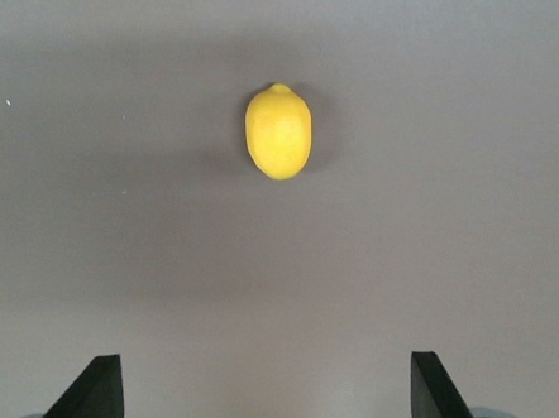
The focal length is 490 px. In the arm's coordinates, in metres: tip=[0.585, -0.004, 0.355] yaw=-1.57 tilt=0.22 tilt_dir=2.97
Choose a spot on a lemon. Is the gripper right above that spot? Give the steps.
Lemon: pixel (277, 115)
Spot straight below the gripper: (296, 142)
Error right in the picture ≈ -0.017 m
Error up in the picture ≈ 0.024 m
Picture right, in the arm's axes = (cos(yaw), sin(yaw)) = (cos(-1.57), sin(-1.57)) = (0.001, -1.000)
Picture up, in the arm's axes = (-sin(yaw), cos(yaw)) = (1.000, 0.001)
Move = error right × picture right + error up × picture up = -0.017 × (0.001, -1.000) + 0.024 × (1.000, 0.001) = (0.024, 0.017) m
Target = tip + move = (0.585, -0.004) + (0.024, 0.017) = (0.609, 0.013) m
Distance to move = √(0.024² + 0.017²) = 0.029 m
Lined up (within 0.02 m)? 0.029 ≥ 0.02, so no
